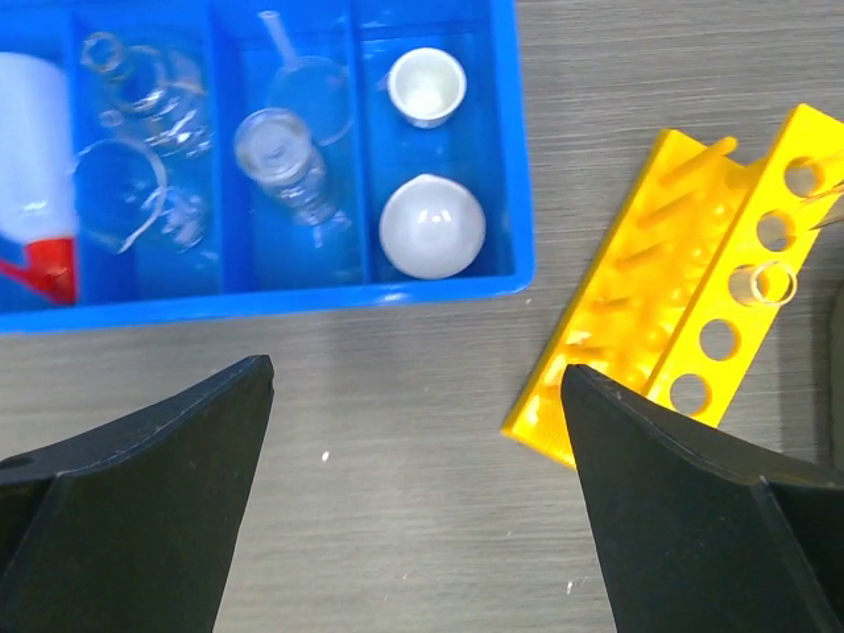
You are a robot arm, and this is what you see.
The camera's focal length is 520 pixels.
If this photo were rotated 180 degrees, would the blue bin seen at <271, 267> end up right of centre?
yes
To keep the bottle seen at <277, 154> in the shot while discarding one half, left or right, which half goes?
right
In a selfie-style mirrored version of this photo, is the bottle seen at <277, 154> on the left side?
no
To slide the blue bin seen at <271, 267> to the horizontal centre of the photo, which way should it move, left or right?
right
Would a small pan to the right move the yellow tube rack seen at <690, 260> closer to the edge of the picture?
no
